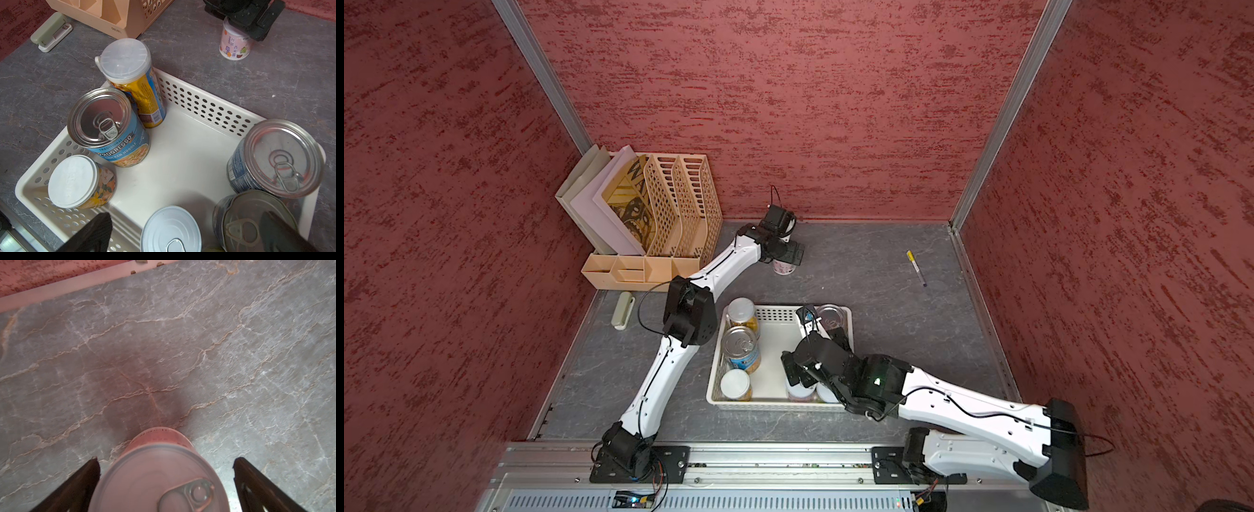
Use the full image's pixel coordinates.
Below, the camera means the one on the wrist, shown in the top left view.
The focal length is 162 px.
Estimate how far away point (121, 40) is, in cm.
22.0
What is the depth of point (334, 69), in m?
0.362
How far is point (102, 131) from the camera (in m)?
0.209
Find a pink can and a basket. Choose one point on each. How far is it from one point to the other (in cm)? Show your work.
Pink can: at (236, 48), depth ≈ 36.1 cm
Basket: at (204, 101), depth ≈ 27.1 cm
Gap across the image ≈ 15.0 cm
Depth gap = 36.1 − 27.1 = 9.0 cm
Total distance = √(gap across the image² + depth gap²) = √(15.0² + 9.0²) = 17.5 cm
